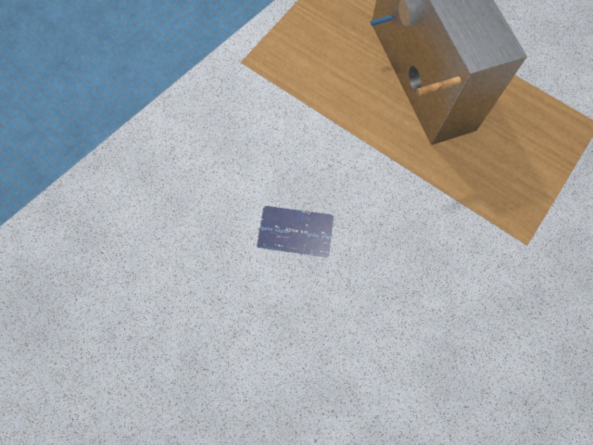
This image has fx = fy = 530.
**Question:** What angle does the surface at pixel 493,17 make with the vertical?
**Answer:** 90 degrees

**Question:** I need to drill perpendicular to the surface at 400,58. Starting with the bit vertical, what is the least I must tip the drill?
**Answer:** 90 degrees

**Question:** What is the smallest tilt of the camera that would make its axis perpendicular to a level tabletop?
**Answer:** 20 degrees

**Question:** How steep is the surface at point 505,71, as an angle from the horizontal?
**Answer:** 90 degrees

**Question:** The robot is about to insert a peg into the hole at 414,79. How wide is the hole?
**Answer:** 1.3 inches

